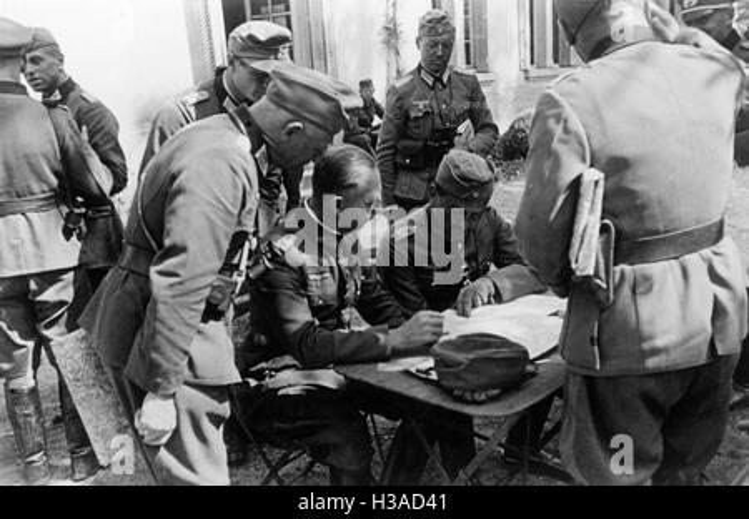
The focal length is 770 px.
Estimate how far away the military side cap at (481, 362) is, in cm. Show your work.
Endpoints: (434, 365), (530, 360)
Real size: about 29.6 cm
Size in the image = sqrt((530 - 434)^2 + (365 - 360)^2) = 96 px
Distance from the camera = focal length * real size / size in the image = 770 * 29.6 / 96 = 237.4 cm
